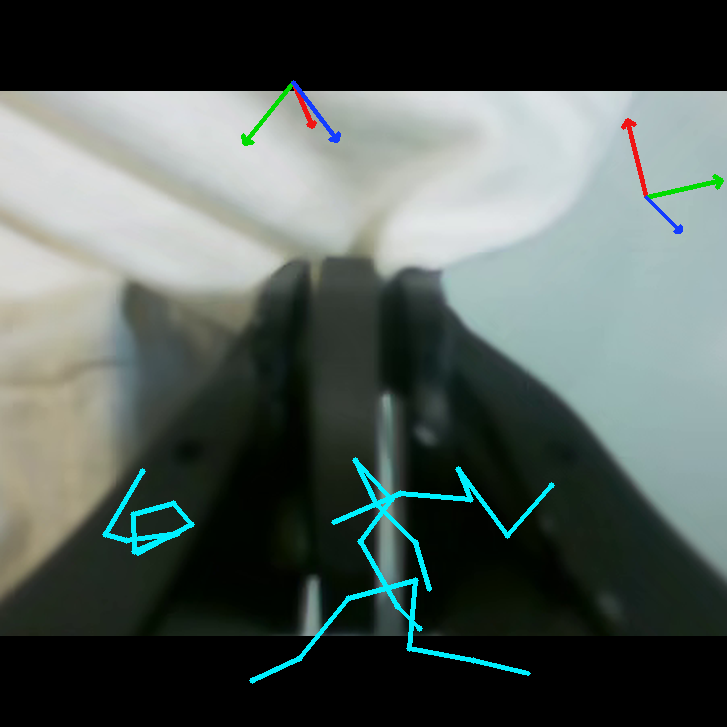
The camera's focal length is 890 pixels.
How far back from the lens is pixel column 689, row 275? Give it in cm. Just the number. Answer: 16.8
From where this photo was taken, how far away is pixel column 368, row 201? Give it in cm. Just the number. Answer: 13.0
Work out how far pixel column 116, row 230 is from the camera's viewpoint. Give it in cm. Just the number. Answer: 13.4
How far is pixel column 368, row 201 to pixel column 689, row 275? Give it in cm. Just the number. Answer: 7.3
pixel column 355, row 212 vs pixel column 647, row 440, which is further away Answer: pixel column 647, row 440
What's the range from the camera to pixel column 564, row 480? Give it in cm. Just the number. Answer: 7.8
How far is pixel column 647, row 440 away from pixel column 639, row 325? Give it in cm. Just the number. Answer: 2.4
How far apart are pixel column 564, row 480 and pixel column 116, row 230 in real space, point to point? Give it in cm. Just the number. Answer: 8.4
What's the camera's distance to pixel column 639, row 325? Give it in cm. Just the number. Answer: 16.9
